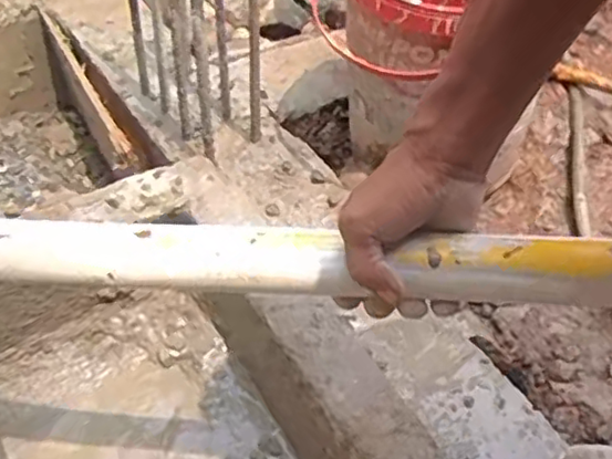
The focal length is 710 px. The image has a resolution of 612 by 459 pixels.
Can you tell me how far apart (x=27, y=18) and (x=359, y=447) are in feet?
3.54

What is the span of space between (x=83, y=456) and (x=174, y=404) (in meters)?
0.11

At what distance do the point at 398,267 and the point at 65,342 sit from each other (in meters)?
0.59

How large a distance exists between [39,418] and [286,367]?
323mm

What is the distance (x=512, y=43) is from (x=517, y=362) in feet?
1.91

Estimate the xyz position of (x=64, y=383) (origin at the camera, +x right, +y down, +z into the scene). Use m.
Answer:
(-0.291, 0.187, 0.861)

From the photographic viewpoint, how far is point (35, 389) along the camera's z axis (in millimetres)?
851

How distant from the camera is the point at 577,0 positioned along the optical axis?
14.31 inches

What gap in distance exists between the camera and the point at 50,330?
860mm

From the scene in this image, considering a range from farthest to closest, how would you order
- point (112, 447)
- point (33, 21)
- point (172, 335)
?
point (33, 21) > point (172, 335) > point (112, 447)

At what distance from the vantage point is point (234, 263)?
442 millimetres

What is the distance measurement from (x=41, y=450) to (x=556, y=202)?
77.2 cm

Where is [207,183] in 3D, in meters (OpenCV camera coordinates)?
(-0.117, -0.054, 0.854)

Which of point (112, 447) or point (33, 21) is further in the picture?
point (33, 21)

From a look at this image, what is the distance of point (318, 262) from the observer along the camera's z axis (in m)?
0.43

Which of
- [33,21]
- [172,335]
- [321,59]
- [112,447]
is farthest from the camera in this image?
[33,21]

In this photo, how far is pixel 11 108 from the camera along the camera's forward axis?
4.631ft

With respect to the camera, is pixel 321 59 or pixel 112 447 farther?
pixel 321 59

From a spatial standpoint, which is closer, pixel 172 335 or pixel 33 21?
pixel 172 335

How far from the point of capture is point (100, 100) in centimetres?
117.5

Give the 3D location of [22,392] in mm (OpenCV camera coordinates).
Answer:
(-336, 194, 847)

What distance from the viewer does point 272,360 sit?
0.74 meters

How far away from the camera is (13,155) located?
135.4 centimetres
